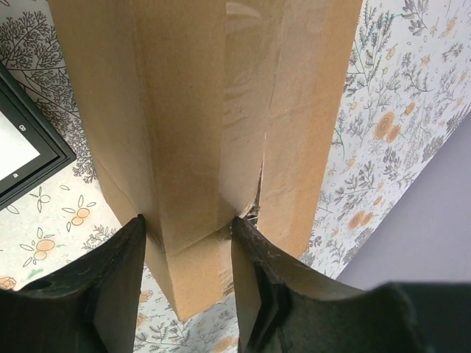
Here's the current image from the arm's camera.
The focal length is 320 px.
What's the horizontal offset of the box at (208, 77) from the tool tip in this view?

Right by 6 millimetres.

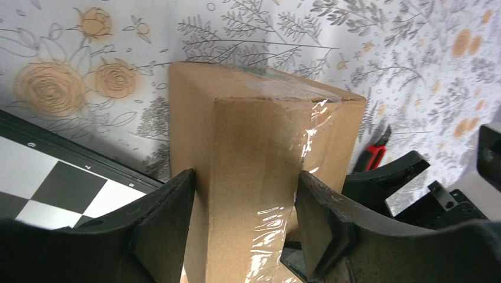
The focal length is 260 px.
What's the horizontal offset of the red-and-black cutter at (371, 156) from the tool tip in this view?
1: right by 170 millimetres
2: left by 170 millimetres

1

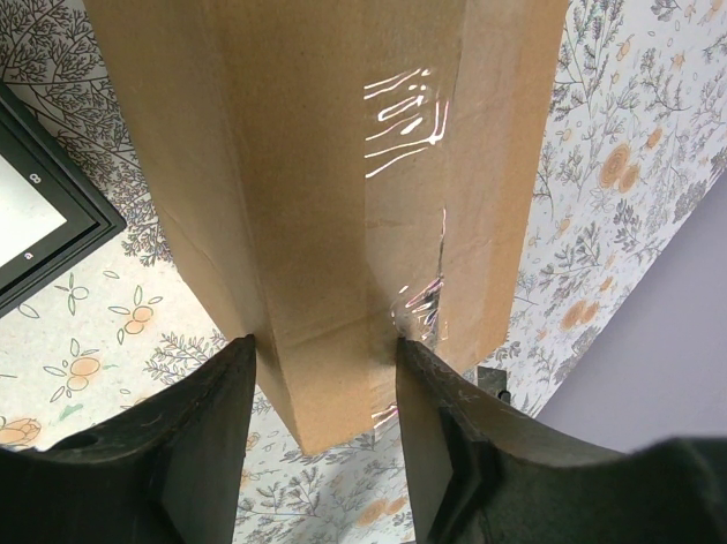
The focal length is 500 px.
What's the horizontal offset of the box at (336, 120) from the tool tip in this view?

Right by 2 millimetres.

